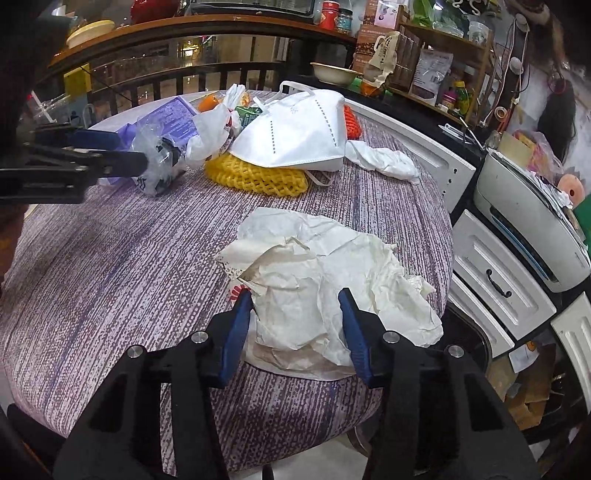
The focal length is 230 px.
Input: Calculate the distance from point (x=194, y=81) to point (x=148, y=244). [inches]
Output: 54.9
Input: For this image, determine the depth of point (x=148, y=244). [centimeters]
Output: 15.1
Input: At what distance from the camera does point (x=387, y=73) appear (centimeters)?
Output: 52.3
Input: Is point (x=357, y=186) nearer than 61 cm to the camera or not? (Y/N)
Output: Y
